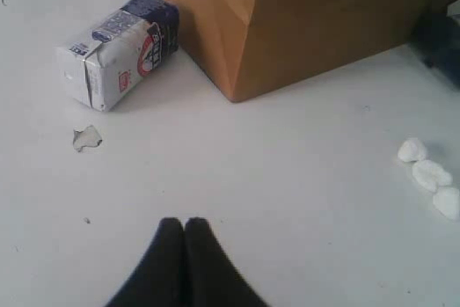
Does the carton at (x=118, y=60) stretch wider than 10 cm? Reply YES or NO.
NO
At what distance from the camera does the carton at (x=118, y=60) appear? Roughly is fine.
About 31 cm
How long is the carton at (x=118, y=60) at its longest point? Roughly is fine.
About 11 cm
